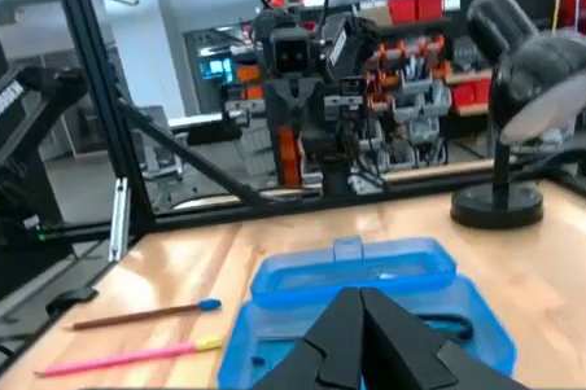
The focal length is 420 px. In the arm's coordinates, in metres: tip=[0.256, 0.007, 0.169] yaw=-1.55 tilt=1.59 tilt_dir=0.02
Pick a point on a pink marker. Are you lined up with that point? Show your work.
Pink marker: at (213, 344)
Spot straight below the gripper: below the image
Offset right in the image ≈ -0.138 m
Offset up in the image ≈ 0.248 m
Image right, in the arm's axes = (cos(yaw), sin(yaw)) = (cos(-1.55), sin(-1.55)) = (0.021, -1.000)
Image up, in the arm's axes = (-sin(yaw), cos(yaw)) = (1.000, 0.021)
Move = offset right * image right + offset up * image up = -0.138 * (0.021, -1.000) + 0.248 * (1.000, 0.021) = (0.245, 0.143) m
Target = tip + move = (0.256, 0.007) + (0.245, 0.143) = (0.501, 0.150) m
Distance to move = sqrt(0.245^2 + 0.143^2) = 0.284 m
Lined up (within 0.02 m)? 0.284 >= 0.02, so no
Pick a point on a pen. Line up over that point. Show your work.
Pen: at (209, 305)
Spot straight below the gripper: below the image
Offset right in the image ≈ -0.157 m
Offset up in the image ≈ 0.316 m
Image right, in the arm's axes = (cos(yaw), sin(yaw)) = (cos(-1.55), sin(-1.55)) = (0.021, -1.000)
Image up, in the arm's axes = (-sin(yaw), cos(yaw)) = (1.000, 0.021)
Move = offset right * image right + offset up * image up = -0.157 * (0.021, -1.000) + 0.316 * (1.000, 0.021) = (0.313, 0.164) m
Target = tip + move = (0.256, 0.007) + (0.313, 0.164) = (0.569, 0.171) m
Distance to move = sqrt(0.313^2 + 0.164^2) = 0.353 m
Lined up to begin with (within 0.02 m)? 0.353 >= 0.02, so no
